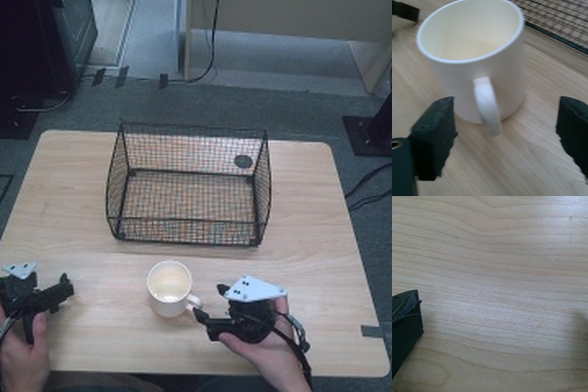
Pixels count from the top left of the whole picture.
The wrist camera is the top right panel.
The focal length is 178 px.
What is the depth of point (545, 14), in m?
0.27
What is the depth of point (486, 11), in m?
0.17
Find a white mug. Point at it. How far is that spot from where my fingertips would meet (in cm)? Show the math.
Where the fingertips would meet: pixel (505, 108), depth: about 11.2 cm
White mug: pixel (474, 61), depth: about 11.9 cm
Ahead = object depth - fingertip depth = 11.9 - 11.2 = 0.7 cm
Right of the fingertips: about -2.0 cm
Down from the fingertips: about -3.1 cm
Straight-line distance = sqrt(ahead^2 + right^2 + down^2) = sqrt(0.7^2 + (-2.0)^2 + (-3.1)^2) = 3.8 cm
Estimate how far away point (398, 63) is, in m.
0.26
